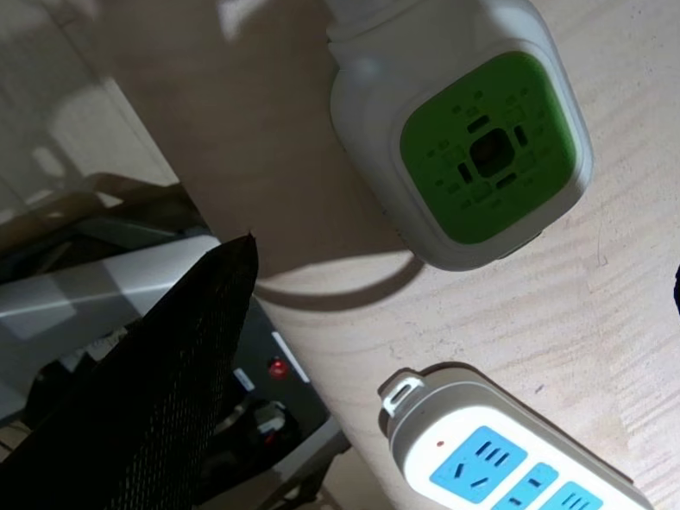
The camera is separated from the surface at (x=539, y=447) by 0.23 m.
The camera is separated from the surface at (x=668, y=341) by 0.26 m.
The camera is separated from the surface at (x=438, y=191) by 0.12 m.
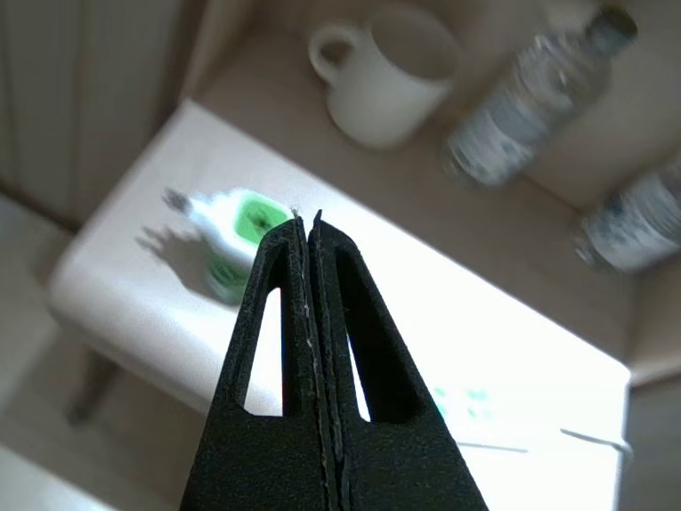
The camera is separated from the surface at (x=603, y=216) by 0.58 m.
The camera is separated from the surface at (x=465, y=274) by 0.54 m.
The camera is separated from the surface at (x=436, y=26) by 0.52 m.
